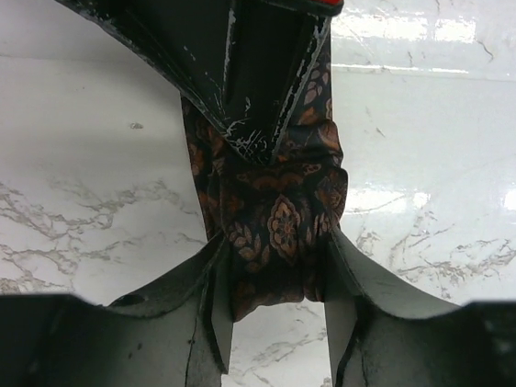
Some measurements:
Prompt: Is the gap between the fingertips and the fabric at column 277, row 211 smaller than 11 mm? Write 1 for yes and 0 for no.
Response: 0

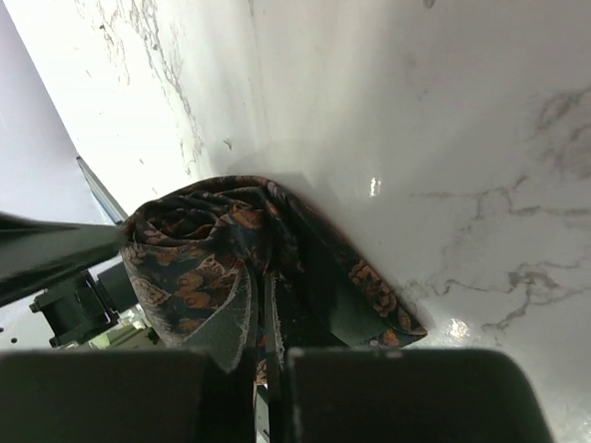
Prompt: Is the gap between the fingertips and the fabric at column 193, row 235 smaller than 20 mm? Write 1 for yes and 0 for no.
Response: 0

